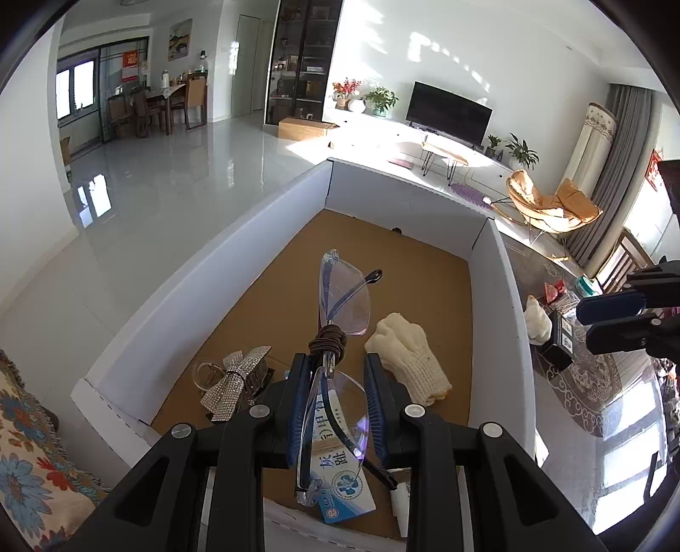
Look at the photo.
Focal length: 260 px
Give me the range from the camera to the white-walled cardboard box near (204, 297). Report lengths in centimetres. Number only. 23.3
Estimate the real-world distance between the white-walled cardboard box near (204, 297) and point (293, 253). Report lengths in centimetres. Number only. 17.4
Tell me by how much point (141, 282) is farther from the camera than the sparkly bow clip near (238, 378). Report lengths in centimetres. Number only. 89.2
Is point (186, 366) less than 52 cm out from the lens? yes
Figure out whether point (160, 435) or point (293, 253) is nearer the camera. point (160, 435)
Find the distance between point (359, 169) and the camera. Report lengths in centimetres. Number only. 41.5
Find the difference in distance from the camera, point (292, 143) versus point (337, 198). Report lengths in centimetres. Number only. 206.1
